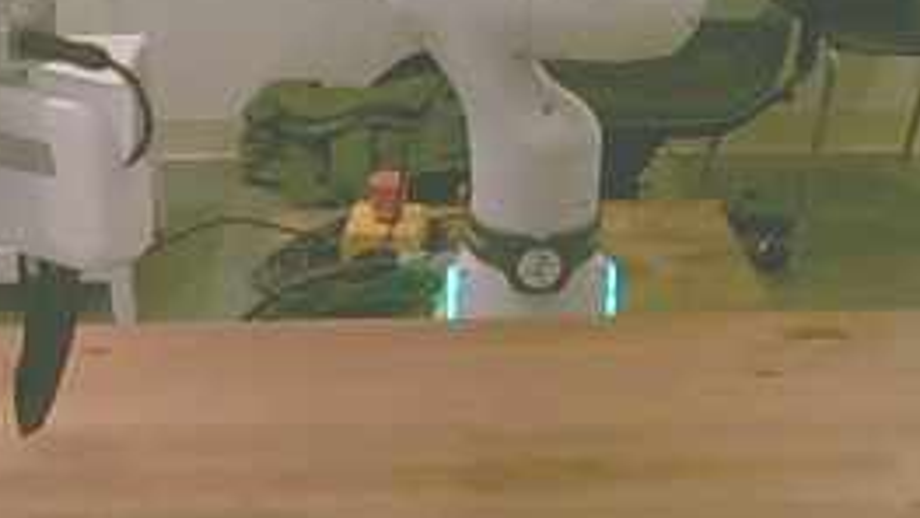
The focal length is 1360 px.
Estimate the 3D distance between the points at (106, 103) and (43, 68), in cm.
3.7
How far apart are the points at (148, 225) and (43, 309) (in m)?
0.065
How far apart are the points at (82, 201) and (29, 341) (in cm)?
8.6
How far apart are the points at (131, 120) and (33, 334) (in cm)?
11.8
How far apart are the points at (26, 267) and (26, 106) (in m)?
0.077
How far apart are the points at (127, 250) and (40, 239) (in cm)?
4.0
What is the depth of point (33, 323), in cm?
63.0
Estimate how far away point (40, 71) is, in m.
0.587
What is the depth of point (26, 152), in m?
0.591
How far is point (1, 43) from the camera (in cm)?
57.7
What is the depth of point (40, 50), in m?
0.581
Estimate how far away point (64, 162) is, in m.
0.579
